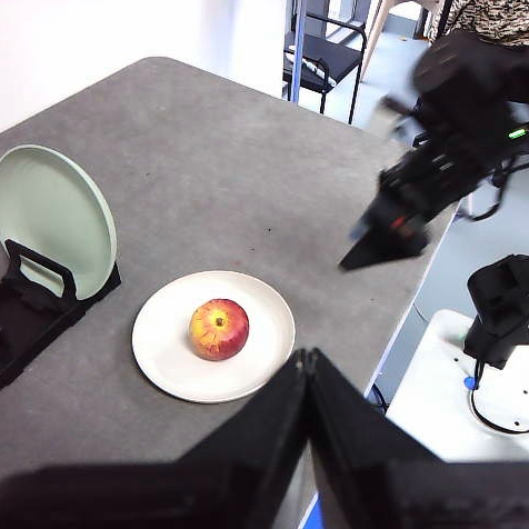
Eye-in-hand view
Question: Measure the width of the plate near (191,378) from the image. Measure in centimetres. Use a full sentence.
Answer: The width across the plate near (191,378) works out to 20.1 centimeters.

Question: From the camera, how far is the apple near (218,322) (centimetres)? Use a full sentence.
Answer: The apple near (218,322) lies at roughly 60.6 centimeters from the camera.

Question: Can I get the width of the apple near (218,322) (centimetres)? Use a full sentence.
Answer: The apple near (218,322) is approximately 7.0 centimeters in width.

